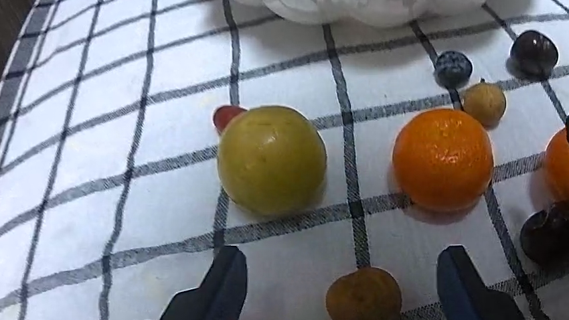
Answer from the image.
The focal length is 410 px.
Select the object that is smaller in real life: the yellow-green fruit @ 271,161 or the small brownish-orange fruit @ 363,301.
small brownish-orange fruit
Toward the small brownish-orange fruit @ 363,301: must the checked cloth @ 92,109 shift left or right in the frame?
right
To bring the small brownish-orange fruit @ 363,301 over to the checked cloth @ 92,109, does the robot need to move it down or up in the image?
up
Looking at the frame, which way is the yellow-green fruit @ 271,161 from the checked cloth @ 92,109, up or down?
down
